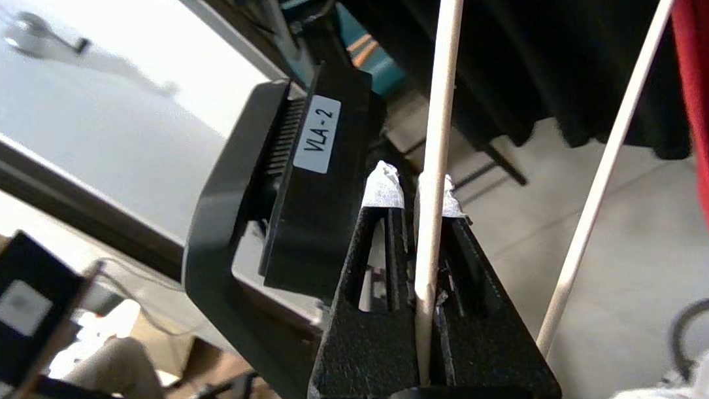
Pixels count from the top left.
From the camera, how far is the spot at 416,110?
I'd say 172.1 cm.
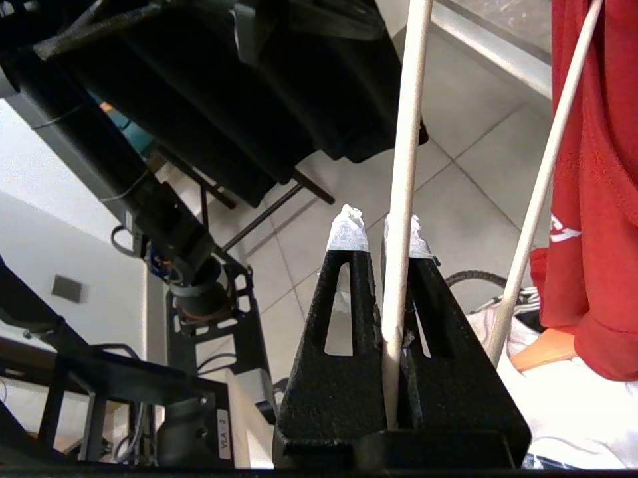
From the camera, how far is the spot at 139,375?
I'd say 34.4 cm.
